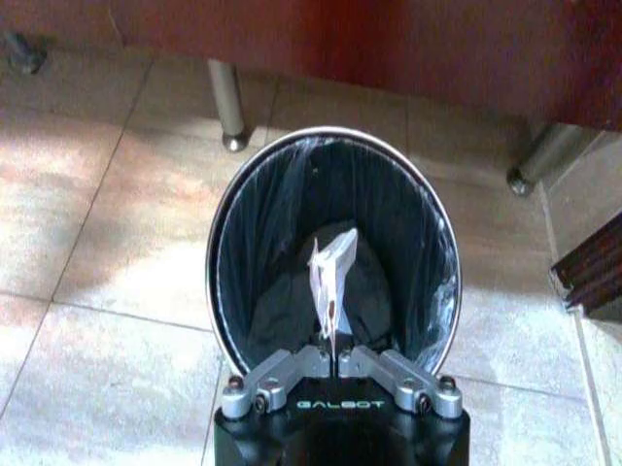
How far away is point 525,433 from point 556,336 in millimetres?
155

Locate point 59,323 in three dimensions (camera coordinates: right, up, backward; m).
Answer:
(-0.448, -0.111, -0.557)

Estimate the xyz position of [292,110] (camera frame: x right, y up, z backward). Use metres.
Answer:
(-0.051, 0.229, -0.747)

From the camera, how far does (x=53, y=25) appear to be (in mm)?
495

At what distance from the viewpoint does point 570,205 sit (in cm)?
60.8

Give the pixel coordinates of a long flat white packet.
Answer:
[333, 282]

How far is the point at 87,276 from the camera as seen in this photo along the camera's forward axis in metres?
0.591

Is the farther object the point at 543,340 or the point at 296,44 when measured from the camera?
the point at 543,340

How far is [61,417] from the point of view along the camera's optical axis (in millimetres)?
503

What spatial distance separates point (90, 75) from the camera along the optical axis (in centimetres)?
77.1

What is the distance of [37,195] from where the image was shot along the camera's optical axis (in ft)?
2.118

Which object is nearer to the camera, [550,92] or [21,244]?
[550,92]

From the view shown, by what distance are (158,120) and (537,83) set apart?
73.8 cm

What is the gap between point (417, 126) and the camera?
0.742m

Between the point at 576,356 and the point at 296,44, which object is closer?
the point at 296,44

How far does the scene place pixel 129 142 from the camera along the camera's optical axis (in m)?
0.707

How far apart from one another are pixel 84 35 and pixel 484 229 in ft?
2.499

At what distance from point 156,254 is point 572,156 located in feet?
2.680
